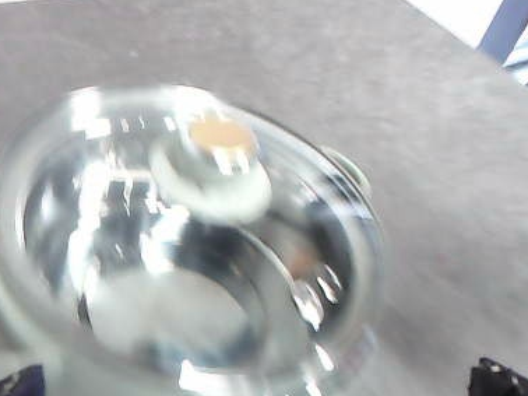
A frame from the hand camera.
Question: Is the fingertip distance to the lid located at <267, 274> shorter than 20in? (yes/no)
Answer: Yes

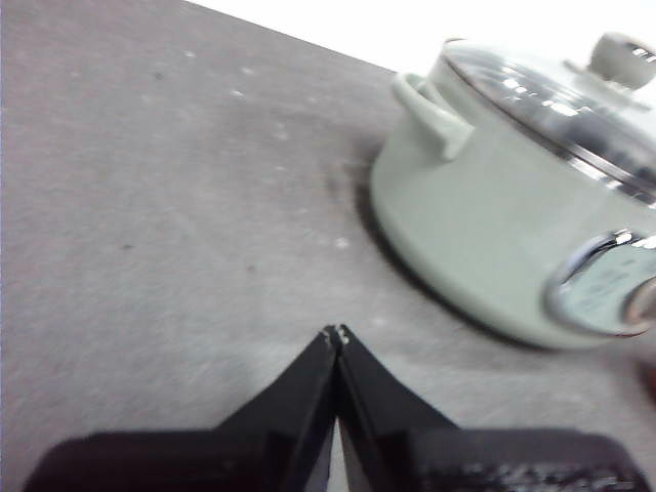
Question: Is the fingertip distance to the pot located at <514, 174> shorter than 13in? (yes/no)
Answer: Yes

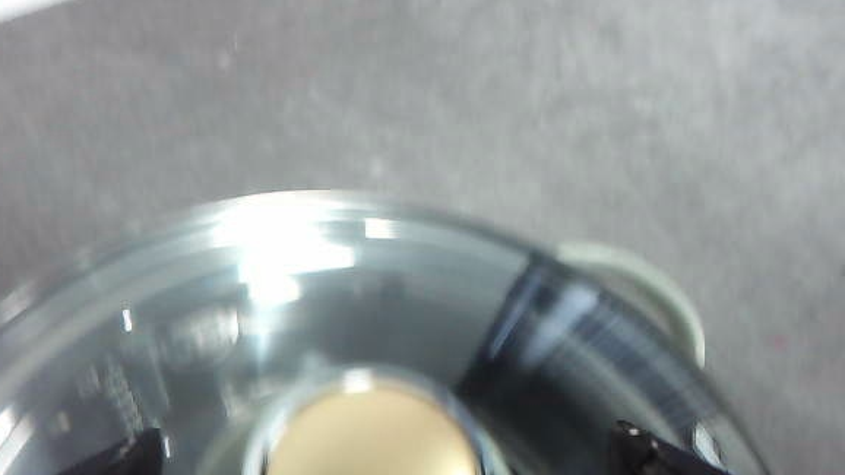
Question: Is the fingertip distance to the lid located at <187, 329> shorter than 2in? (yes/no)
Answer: No

